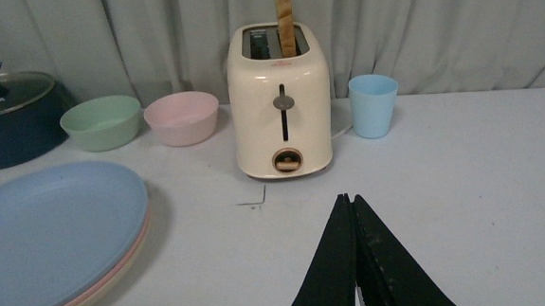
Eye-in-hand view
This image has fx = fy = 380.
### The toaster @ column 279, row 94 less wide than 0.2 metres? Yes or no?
yes

